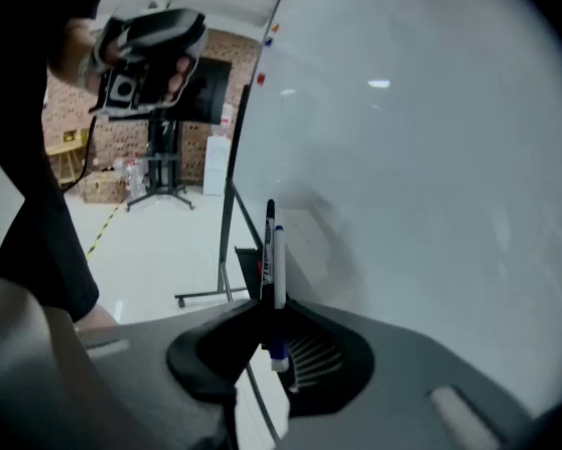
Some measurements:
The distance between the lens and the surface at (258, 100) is 29 cm.
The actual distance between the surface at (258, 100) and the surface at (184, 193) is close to 211 cm.
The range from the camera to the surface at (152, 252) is 103 cm.
